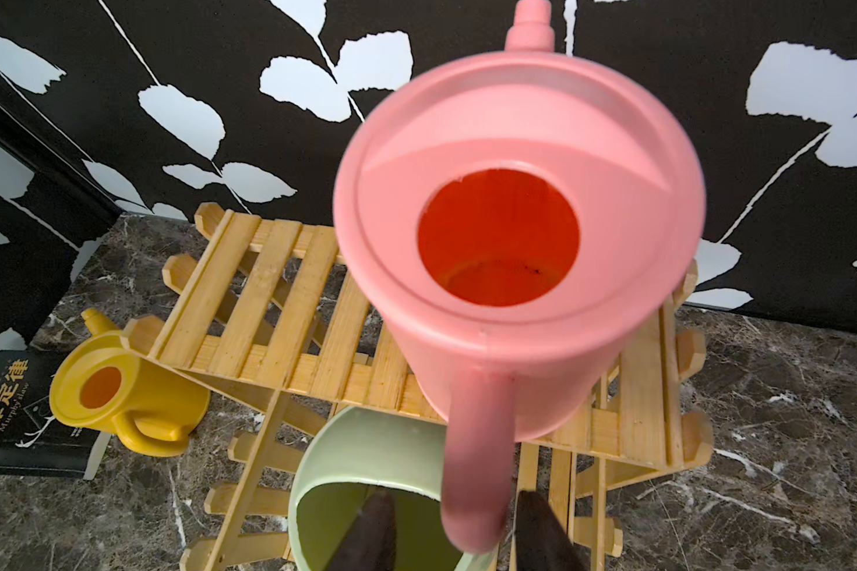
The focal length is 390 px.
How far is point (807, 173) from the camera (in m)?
0.324
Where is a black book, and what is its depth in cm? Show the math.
Location: (9, 437)
Edges: (21, 474), (29, 349)
Apparent span = sqrt((29 - 21)^2 + (474 - 349)^2) = 125 px
Real span ≈ 15.7 cm
Distance = focal length * real span / apparent span = 390 * 15.7 / 125 = 49.0 cm
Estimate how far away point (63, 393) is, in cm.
39.5
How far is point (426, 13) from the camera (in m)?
0.294
